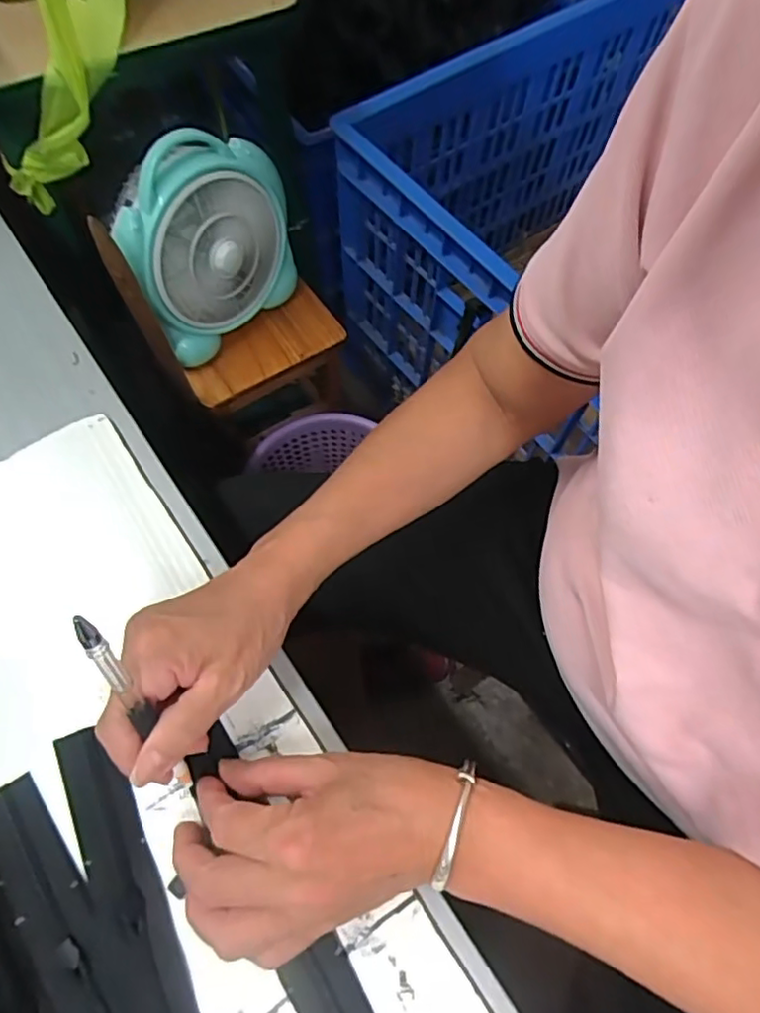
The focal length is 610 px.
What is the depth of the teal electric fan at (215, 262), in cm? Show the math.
Opposite edges: (155, 142), (253, 319)
True size: about 25.2 cm
Apparent size = sqrt((253 - 155)^2 + (319 - 142)^2) = 202 px
Depth = focal length * true size / apparent size = 610 * 25.2 / 202 = 76.1 cm
